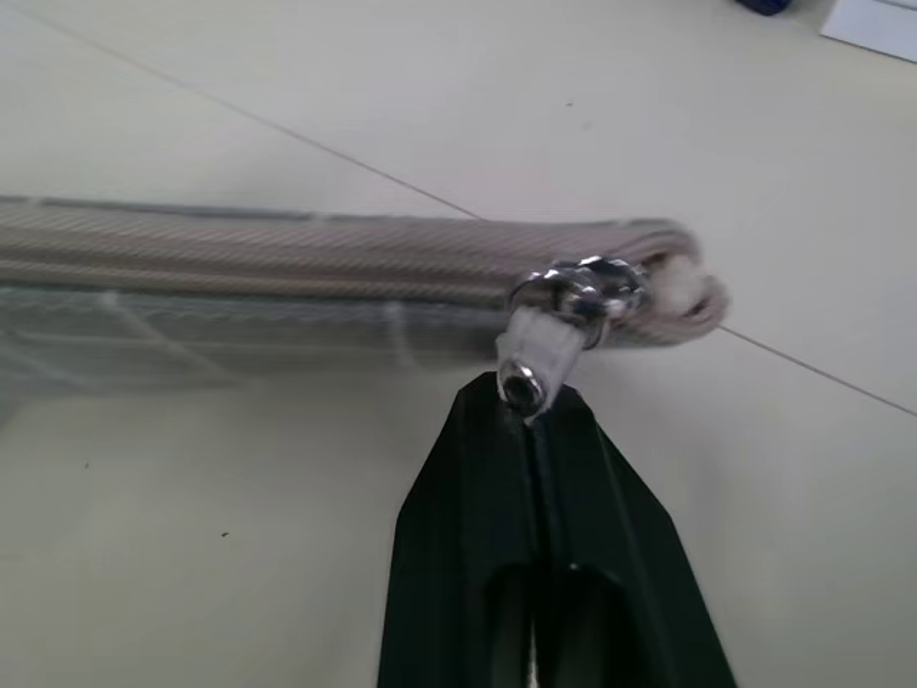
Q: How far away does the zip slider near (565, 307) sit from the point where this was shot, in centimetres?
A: Roughly 7.5 cm from the viewpoint.
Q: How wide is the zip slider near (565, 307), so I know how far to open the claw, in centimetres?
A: Around 1.3 cm across.
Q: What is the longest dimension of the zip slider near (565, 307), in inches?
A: 0.9 in or so.
